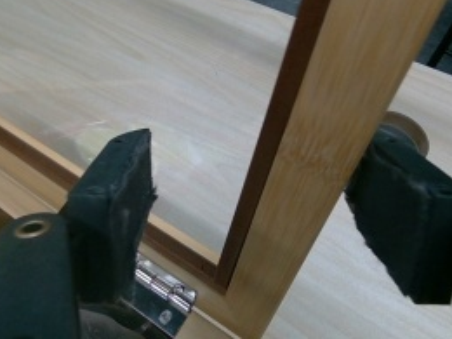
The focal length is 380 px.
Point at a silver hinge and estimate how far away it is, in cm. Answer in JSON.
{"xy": [164, 298], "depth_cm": 15.0}
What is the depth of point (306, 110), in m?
0.083
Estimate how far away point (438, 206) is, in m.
0.067
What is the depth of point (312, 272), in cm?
22.5
